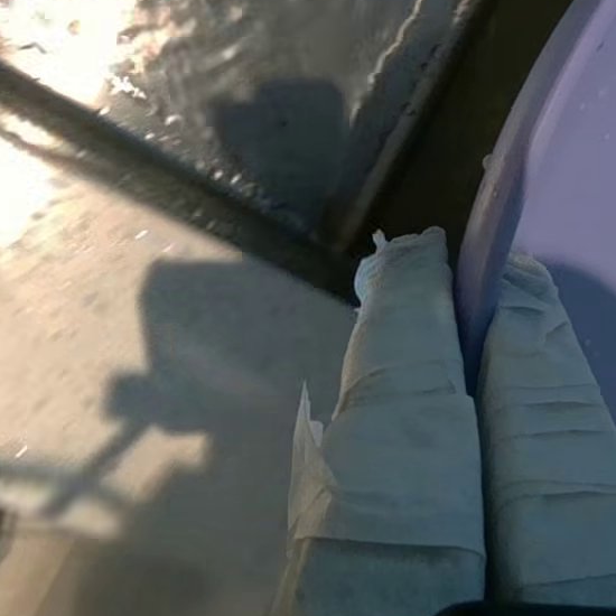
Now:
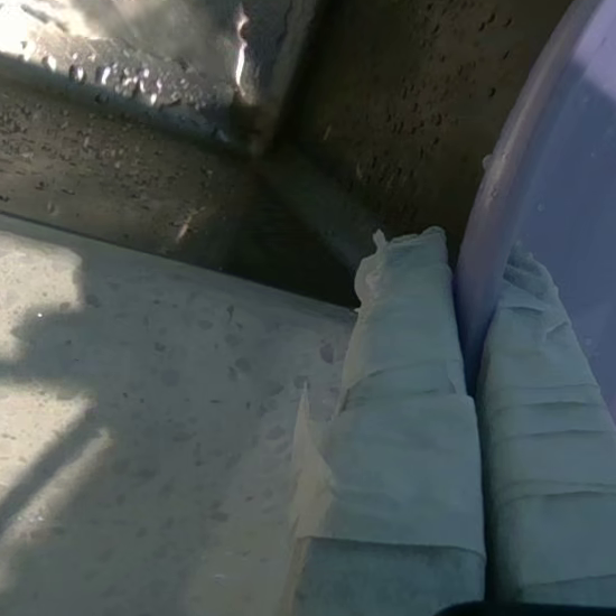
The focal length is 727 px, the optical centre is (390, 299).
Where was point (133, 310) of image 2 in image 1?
[317, 323]
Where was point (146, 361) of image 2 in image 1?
[318, 358]
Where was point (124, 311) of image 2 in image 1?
[312, 323]
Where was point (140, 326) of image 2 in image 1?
[319, 334]
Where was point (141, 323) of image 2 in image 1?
[320, 332]
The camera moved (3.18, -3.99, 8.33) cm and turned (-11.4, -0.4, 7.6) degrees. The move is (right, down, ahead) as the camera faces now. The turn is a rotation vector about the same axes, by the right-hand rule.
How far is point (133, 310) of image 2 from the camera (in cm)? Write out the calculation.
In image 1: (317, 323)
Lens distortion: small
Corrected for the turn = (317, 323) rotated by (11.4, 0.4, -7.6) degrees = (315, 187)
Parallax in x = 315 - 133 = 182 px
Pixels from centre = 315 - 390 = -75 px
Depth = (focal length * move right - pixels from centre * move ahead) / parallax = (727 * 3.18 - (-75) * 8.33) / 182 = (2311.86 - (-624.75)) / 182 = 2936.61 / 182 = 16.1 cm
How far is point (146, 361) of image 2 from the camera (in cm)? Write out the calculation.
In image 1: (318, 358)
Lens distortion: small
Corrected for the turn = (318, 358) rotated by (11.4, 0.4, -7.6) degrees = (322, 222)
Parallax in x = 322 - 146 = 176 px
Pixels from centre = 322 - 390 = -68 px
Depth = (focal length * move right - pixels from centre * move ahead) / parallax = (727 * 3.18 - (-68) * 8.33) / 176 = (2311.86 - (-566.44)) / 176 = 2878.3 / 176 = 16.4 cm
